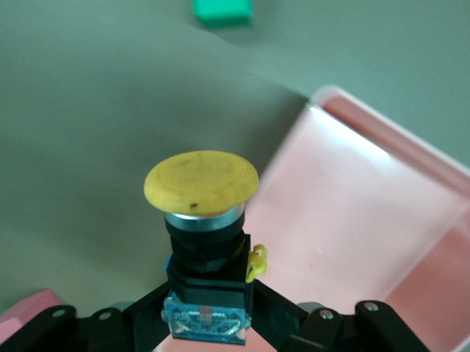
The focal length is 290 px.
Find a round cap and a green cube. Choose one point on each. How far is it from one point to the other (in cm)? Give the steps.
Round cap: pixel (201, 182), depth ≈ 9.5 cm
Green cube: pixel (214, 12), depth ≈ 25.9 cm
Offset across the image ≈ 15.4 cm
Depth offset = 25.9 - 9.5 = 16.4 cm
Total distance = √(offset across the image² + depth offset²) = √(15.4² + 16.4²) = 22.5 cm
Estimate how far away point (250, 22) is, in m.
0.289
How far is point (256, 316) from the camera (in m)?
0.124
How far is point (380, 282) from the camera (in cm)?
35.7
